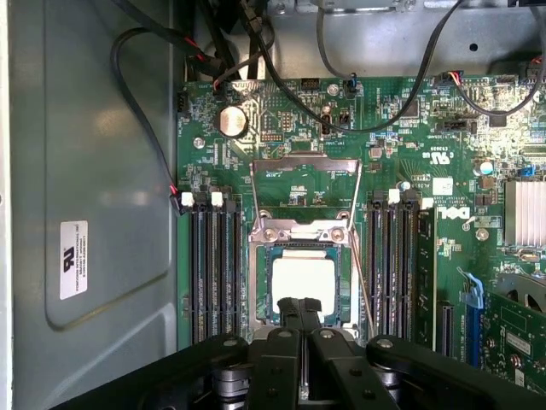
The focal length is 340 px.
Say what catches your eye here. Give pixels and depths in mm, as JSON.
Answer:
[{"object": "motherboard socket", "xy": [258, 282], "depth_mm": 238}, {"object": "cpu", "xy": [303, 275], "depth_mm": 229}]

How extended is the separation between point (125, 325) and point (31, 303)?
2.75 inches

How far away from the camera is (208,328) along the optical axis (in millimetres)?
241

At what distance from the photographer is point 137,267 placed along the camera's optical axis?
18.9 centimetres

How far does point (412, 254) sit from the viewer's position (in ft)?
0.740

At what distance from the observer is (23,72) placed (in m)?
0.107

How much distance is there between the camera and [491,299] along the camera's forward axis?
204mm

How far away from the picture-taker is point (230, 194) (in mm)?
239

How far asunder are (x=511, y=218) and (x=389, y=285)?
9.1 centimetres

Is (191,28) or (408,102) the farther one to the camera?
(191,28)

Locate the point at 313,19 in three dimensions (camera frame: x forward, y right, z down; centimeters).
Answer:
(24.8, 3.0, -14.1)

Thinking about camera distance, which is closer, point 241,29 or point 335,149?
point 335,149

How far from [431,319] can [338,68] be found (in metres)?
0.183

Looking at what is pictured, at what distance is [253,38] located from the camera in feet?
0.657

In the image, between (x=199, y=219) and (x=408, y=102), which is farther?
(x=199, y=219)

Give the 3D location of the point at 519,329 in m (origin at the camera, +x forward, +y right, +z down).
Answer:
(0.179, 0.133, 0.065)

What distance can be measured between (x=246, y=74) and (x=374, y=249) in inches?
6.28

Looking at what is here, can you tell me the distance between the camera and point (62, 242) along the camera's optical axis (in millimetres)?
128
